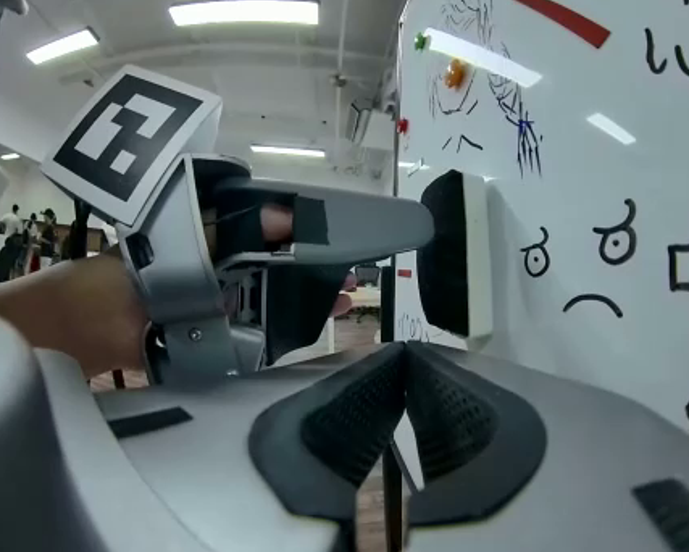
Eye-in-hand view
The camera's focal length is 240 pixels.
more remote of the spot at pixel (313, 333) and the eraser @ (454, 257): spot at pixel (313, 333)
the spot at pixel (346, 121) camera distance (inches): 125
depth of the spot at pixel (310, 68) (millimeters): 2270
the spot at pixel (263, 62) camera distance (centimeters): 221
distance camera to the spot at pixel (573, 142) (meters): 0.07
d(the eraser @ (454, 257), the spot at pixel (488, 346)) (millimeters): 68
